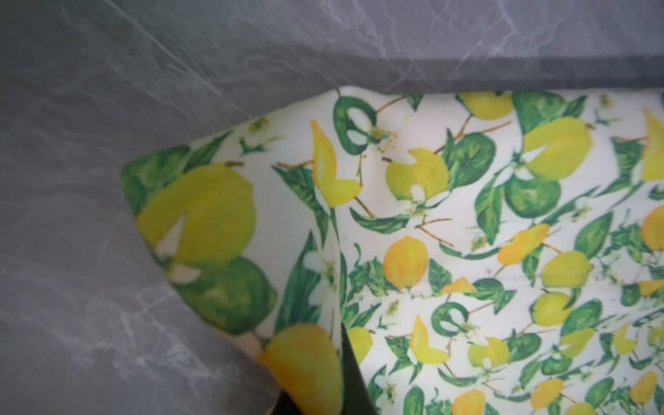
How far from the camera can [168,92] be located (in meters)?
0.09

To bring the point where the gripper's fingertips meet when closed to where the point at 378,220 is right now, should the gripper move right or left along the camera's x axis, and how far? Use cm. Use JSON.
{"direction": "right", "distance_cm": 2.3}

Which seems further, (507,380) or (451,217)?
(507,380)

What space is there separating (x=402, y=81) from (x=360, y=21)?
2.8cm

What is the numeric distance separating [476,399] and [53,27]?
0.25 meters

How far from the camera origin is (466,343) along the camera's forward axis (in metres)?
0.12

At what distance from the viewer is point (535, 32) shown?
0.343ft

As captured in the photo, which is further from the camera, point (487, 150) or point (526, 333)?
point (526, 333)

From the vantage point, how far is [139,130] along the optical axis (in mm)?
95

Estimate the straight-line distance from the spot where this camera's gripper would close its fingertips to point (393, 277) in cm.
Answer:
3.9

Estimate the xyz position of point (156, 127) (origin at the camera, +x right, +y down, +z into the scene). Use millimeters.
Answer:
(-68, -29, 95)

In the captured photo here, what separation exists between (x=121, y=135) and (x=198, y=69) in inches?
1.58

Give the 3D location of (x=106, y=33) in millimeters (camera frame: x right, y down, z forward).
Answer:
(-81, -59, 86)

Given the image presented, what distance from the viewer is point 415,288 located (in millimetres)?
108

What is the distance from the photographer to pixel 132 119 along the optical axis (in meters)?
0.09

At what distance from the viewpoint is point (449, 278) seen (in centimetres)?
10.9

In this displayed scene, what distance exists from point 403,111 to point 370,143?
0.02 m

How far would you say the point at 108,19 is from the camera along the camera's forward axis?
3.35 inches

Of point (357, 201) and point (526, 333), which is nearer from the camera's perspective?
point (357, 201)

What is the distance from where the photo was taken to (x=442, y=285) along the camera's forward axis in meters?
0.11

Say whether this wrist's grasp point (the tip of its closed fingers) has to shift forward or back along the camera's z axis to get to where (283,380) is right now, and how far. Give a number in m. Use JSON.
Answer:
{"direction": "back", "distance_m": 0.039}

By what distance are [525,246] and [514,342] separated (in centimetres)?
5.4

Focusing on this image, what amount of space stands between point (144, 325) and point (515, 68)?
210mm

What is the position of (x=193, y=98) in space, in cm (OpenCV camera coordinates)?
(-5.3, -4.0, 9.4)

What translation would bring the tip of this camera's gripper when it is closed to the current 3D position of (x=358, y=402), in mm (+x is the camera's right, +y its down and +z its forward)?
(10, -4, -36)
